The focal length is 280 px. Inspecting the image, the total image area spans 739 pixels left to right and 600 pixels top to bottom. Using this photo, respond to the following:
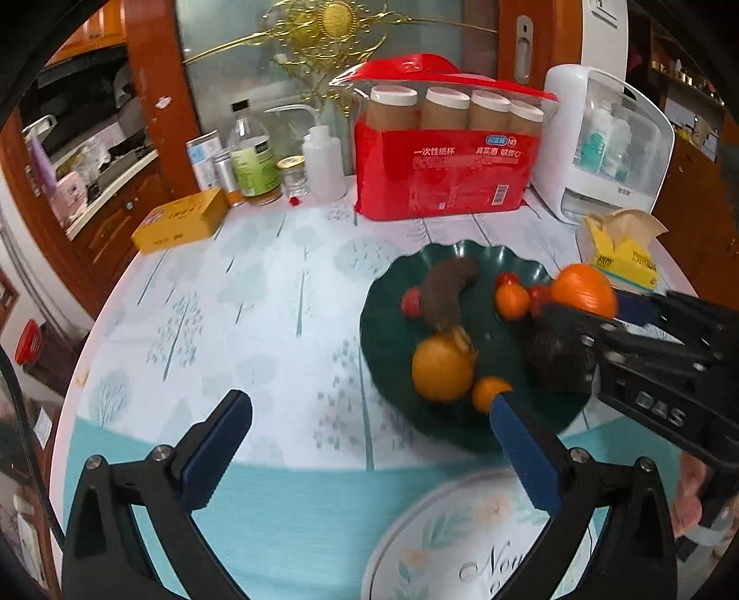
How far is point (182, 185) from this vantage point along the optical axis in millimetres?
492

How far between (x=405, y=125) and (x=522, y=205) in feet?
0.914

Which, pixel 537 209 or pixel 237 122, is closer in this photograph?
pixel 237 122

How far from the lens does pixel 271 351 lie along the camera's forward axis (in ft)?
0.891

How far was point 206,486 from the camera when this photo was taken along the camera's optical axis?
2.61 inches

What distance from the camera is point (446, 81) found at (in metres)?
0.247

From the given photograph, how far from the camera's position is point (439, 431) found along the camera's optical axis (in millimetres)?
194

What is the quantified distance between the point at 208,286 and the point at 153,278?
138 millimetres

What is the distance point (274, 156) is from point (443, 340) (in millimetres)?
422

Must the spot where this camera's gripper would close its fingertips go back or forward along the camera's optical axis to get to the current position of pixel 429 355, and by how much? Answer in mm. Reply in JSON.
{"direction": "forward", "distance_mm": 75}

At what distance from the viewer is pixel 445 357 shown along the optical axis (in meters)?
0.200

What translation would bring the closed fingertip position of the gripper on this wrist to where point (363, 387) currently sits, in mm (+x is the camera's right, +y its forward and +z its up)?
(-3, 113, -31)

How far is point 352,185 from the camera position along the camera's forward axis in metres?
0.481

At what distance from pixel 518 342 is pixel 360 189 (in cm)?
27.9

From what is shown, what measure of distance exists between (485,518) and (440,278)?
20.4 centimetres

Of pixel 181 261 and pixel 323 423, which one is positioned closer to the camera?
pixel 323 423

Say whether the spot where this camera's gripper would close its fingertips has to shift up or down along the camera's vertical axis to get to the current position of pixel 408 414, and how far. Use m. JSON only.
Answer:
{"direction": "down", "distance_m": 0.041}

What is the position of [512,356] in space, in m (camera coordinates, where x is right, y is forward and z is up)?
(0.139, 0.245, -0.041)

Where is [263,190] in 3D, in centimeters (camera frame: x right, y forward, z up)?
(-18.2, 43.9, 21.4)

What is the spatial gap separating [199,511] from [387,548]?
0.161 meters

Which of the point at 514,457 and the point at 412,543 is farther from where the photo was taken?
the point at 412,543

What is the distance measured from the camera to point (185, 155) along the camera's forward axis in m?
0.437

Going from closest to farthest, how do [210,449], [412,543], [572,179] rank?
[210,449] → [412,543] → [572,179]

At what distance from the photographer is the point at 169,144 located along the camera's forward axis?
411mm

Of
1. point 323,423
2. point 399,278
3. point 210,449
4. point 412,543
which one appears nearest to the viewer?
point 210,449

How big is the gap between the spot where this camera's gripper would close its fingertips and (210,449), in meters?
0.077

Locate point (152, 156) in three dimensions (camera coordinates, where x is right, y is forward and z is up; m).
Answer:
(-1.227, 1.078, 0.892)
